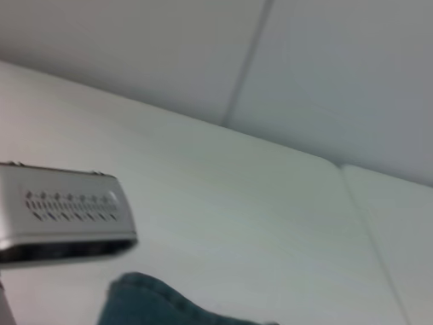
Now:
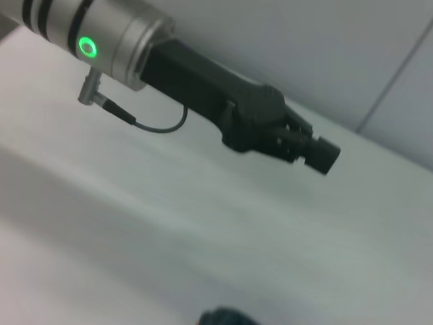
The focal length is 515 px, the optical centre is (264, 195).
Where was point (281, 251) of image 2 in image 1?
[172, 225]
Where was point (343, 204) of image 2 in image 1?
[219, 182]
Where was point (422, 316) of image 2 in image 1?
[296, 255]
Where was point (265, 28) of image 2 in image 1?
[124, 47]
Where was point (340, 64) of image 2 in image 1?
[196, 69]
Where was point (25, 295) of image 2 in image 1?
out of view
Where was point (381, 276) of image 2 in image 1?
[259, 232]
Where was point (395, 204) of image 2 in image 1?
[264, 176]
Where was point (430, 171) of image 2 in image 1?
[291, 147]
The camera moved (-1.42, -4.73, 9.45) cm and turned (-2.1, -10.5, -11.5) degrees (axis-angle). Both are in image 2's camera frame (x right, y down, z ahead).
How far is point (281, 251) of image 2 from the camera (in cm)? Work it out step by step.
In image 1: (172, 225)
Lens distortion: small
With the camera's turn undone = (172, 225) rotated by (2.1, 10.5, 11.5) degrees = (265, 197)
Shift in y = 197 − 251 = -54 px
Pixels from centre = 197 − 195 = 2 px
Depth = (focal length × move down − pixels from centre × move ahead) ÷ shift = (515 × (-4.73) − 2 × 9.45) ÷ (-54) = (-2435.95 − 18.9) ÷ (-54) = -2454.85 ÷ (-54) = 45.5 cm
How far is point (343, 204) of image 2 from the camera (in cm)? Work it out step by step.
In image 1: (219, 182)
Lens distortion: small
With the camera's turn undone = (219, 182) rotated by (2.1, 10.5, 11.5) degrees = (318, 164)
Shift in y = 164 − 204 = -40 px
Pixels from centre = 164 − 195 = -31 px
Depth = (focal length × move down − pixels from centre × move ahead) ÷ shift = (515 × (-4.73) − (-31) × 9.45) ÷ (-40) = (-2435.95 − (-292.95)) ÷ (-40) = -2143 ÷ (-40) = 53.6 cm
